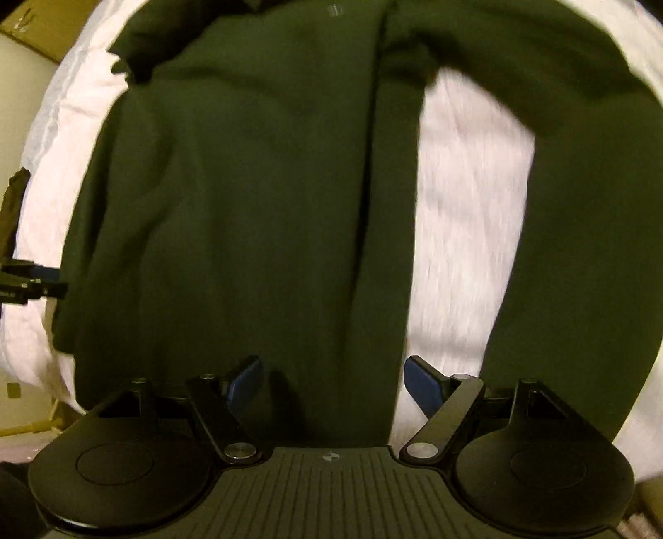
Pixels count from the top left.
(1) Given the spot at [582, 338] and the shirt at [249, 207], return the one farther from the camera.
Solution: shirt at [249, 207]
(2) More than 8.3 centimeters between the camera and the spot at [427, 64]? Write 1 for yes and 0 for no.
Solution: 1
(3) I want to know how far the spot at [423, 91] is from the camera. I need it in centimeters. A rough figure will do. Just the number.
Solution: 19
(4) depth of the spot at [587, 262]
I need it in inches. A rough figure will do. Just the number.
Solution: 6
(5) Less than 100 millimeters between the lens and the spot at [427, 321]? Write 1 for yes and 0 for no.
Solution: 0
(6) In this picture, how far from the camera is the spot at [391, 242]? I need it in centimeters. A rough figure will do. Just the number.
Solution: 18
